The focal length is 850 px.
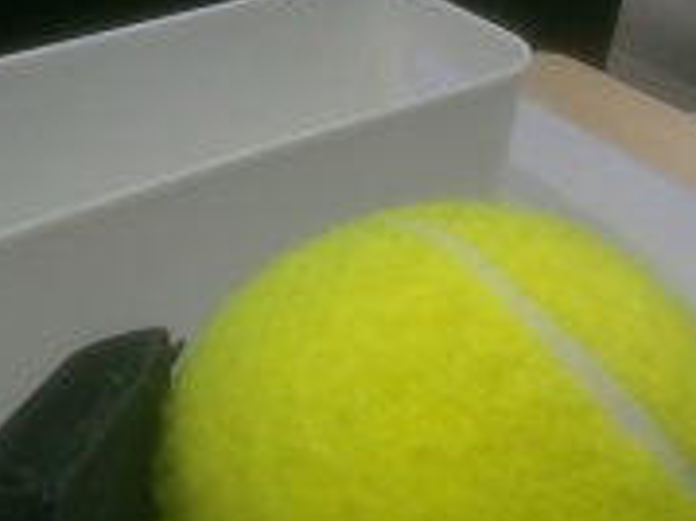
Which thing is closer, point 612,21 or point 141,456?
point 141,456

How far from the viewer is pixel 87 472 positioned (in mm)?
60

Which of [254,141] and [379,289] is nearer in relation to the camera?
[379,289]

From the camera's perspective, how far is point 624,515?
0.063 metres

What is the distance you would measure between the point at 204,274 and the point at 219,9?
113mm

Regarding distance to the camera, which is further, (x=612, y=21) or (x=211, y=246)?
(x=612, y=21)

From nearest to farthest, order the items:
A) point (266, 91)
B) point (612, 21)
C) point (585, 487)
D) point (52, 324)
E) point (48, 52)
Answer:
point (585, 487) < point (52, 324) < point (48, 52) < point (266, 91) < point (612, 21)

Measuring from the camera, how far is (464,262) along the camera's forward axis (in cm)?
7.1

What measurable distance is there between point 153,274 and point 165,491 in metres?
0.151

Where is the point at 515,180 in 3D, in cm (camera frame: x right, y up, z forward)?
(7.7, 3.6, 38.9)

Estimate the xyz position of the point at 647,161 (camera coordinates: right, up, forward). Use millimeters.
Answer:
(159, 52, 450)

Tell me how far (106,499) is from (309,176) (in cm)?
17.8

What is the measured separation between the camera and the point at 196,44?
30.0 cm

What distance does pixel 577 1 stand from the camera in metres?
1.369

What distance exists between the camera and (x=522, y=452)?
0.063m

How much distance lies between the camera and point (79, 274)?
0.685 ft

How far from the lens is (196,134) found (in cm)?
31.3

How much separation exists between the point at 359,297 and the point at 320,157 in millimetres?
168

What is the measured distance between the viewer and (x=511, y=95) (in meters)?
0.268

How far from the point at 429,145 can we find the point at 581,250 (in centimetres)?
18.7

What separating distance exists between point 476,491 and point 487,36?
9.67 inches

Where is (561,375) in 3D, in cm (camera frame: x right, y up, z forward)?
(1.7, -0.9, 6.5)

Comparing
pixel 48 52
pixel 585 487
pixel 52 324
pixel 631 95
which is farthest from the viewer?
pixel 631 95
